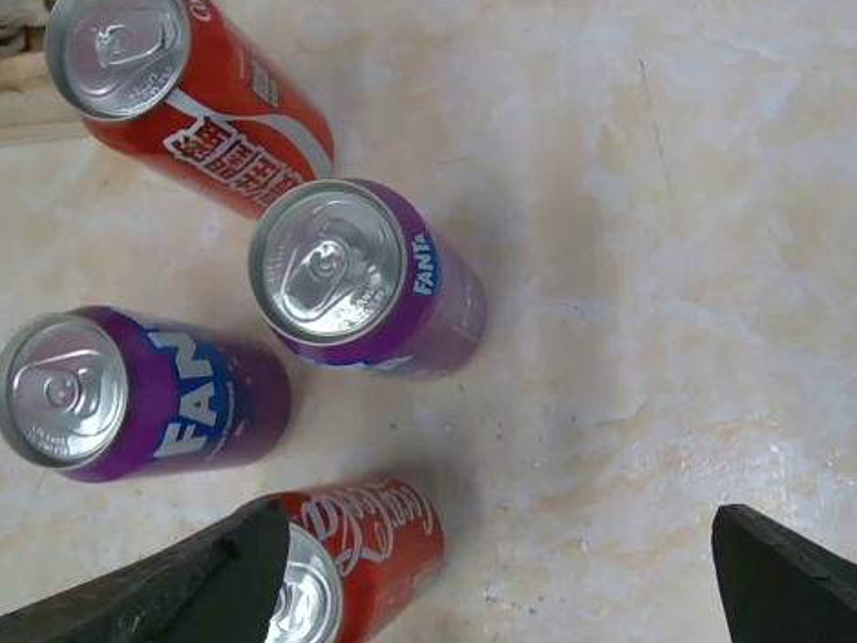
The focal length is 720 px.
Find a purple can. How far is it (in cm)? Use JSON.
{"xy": [106, 393], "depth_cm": 24.2}
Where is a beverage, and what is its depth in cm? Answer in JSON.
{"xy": [359, 285], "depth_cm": 22.9}
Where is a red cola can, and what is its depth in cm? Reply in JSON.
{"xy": [366, 548], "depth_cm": 24.4}
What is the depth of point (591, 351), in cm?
33.0
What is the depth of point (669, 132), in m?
0.326
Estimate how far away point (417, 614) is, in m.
0.341
